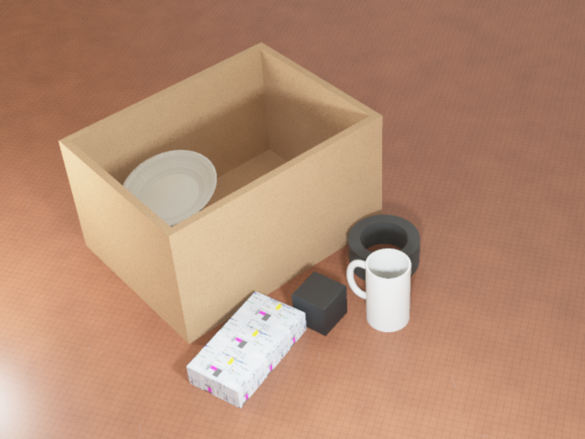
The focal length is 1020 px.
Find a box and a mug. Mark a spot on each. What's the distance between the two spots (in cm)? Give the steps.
Box: pixel (247, 349), depth: about 146.7 cm
Mug: pixel (382, 292), depth: about 147.4 cm
Offset in the image plane: about 21.2 cm
Depth offset = 147.4 - 146.7 = 0.7 cm
Straight-line distance = sqrt(offset in the image plane^2 + depth offset^2) = sqrt(21.2^2 + 0.7^2) = 21.2 cm
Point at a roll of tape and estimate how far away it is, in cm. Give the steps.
Pixel: (383, 234)
Opposite edges: (349, 235), (419, 249)
Span in pixels = sqrt((419 - 349)^2 + (249 - 235)^2) = 71 px
True span: about 11.4 cm
Depth = focal length * true span / span in pixels = 1020 * 11.4 / 71 = 163.8 cm
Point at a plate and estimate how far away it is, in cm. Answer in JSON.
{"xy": [174, 184], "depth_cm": 164.1}
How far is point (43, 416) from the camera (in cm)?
144.6
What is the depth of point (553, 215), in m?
1.701
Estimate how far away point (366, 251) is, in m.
1.591
